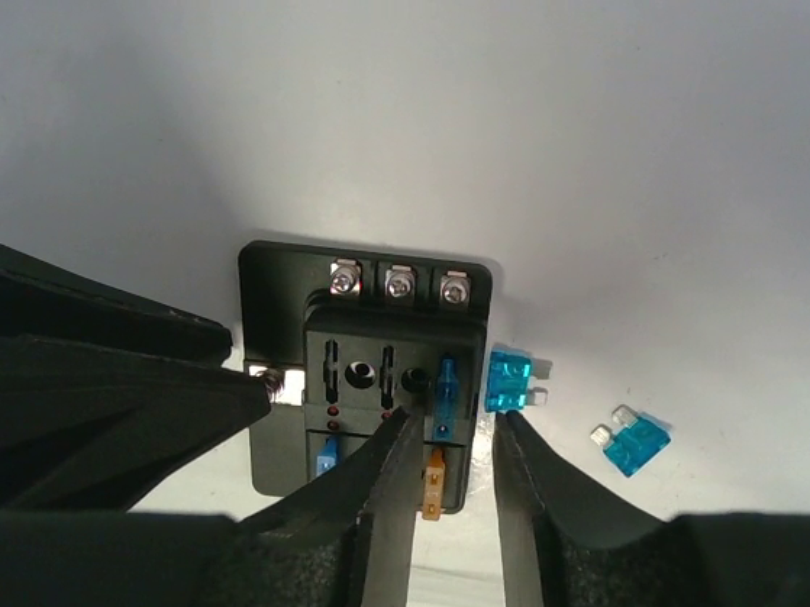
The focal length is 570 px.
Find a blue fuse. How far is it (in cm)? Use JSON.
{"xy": [639, 441], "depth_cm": 17.5}
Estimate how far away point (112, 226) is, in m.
0.156
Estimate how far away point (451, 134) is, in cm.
14.3
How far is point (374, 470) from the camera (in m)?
0.097
